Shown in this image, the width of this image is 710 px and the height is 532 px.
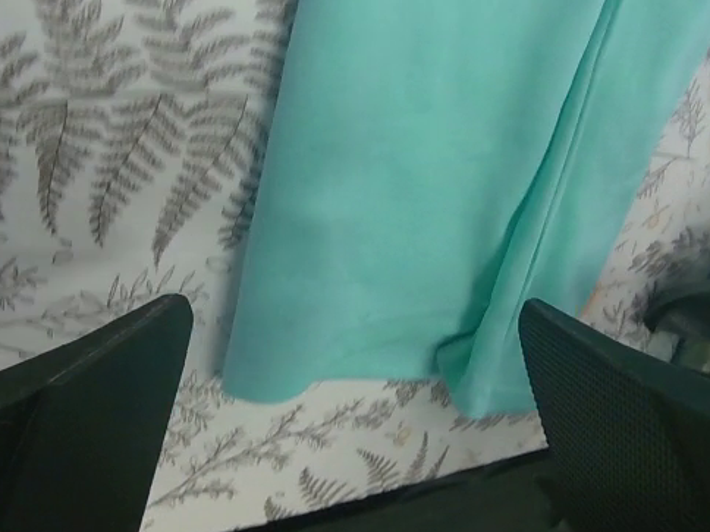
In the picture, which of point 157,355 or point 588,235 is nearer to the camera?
point 157,355

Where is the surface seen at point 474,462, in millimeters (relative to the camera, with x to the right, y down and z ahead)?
(71, 117, 347)

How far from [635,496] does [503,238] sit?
164 mm

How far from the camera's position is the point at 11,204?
0.143 metres

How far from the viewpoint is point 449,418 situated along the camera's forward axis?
0.307 m

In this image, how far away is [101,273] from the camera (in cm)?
16.4

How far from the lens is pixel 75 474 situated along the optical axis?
0.092 m

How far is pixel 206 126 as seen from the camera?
160 mm

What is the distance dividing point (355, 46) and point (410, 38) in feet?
0.068

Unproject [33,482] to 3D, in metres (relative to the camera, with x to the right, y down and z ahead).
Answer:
(-0.044, 0.030, 0.080)

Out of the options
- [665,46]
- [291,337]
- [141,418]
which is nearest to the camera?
[141,418]

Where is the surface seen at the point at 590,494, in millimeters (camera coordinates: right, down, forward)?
(42, 41, 103)

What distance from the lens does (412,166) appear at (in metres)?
0.209

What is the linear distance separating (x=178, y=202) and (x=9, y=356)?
0.064m

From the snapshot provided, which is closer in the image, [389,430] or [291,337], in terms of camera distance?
[291,337]

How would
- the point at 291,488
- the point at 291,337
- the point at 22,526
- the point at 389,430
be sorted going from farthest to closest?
the point at 389,430, the point at 291,488, the point at 291,337, the point at 22,526

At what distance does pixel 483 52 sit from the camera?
200mm

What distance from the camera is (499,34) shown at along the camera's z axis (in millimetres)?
201

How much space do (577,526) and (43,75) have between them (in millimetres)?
151

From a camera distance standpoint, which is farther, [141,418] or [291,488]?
[291,488]

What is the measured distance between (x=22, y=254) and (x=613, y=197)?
24.0 cm

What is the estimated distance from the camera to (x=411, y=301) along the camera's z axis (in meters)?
0.243

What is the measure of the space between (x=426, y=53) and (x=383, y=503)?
0.768ft
